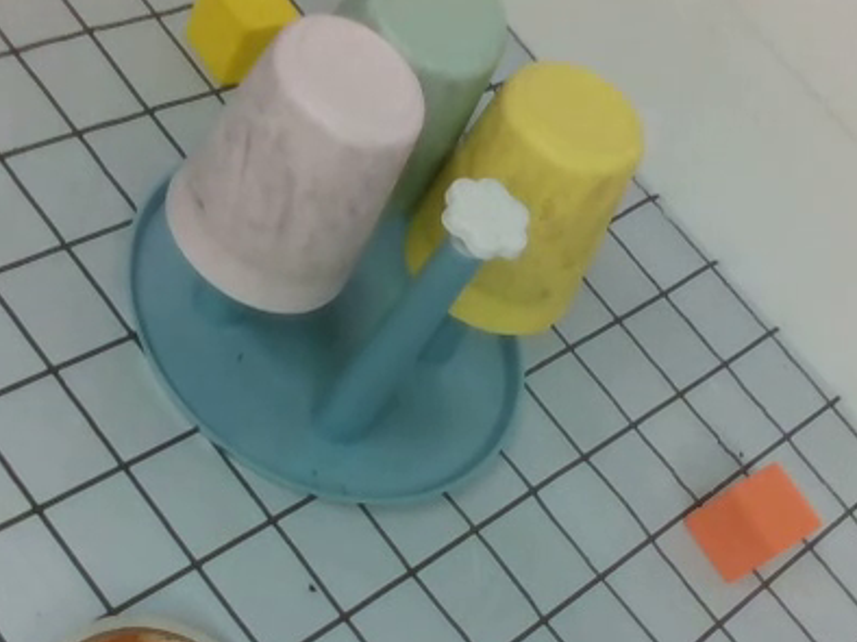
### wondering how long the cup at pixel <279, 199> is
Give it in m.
approximately 0.111 m

